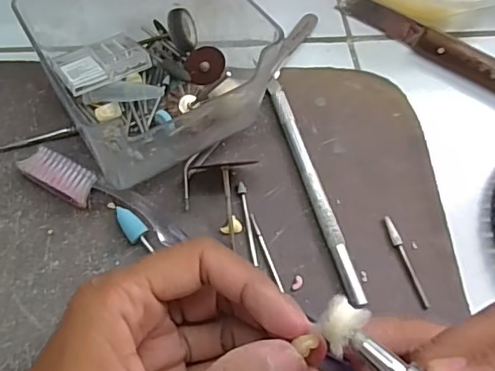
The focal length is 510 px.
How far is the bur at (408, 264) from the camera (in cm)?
24.7
